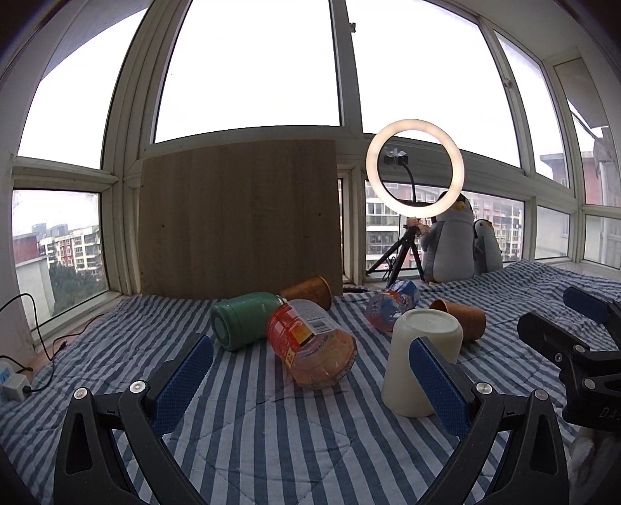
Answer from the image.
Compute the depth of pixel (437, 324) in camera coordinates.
197 millimeters
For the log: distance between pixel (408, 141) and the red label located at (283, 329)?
663 millimeters
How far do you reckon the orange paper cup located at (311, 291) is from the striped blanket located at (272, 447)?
301 millimeters
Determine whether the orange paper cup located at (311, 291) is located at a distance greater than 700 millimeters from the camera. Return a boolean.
false
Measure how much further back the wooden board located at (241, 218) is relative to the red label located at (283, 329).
293 millimeters
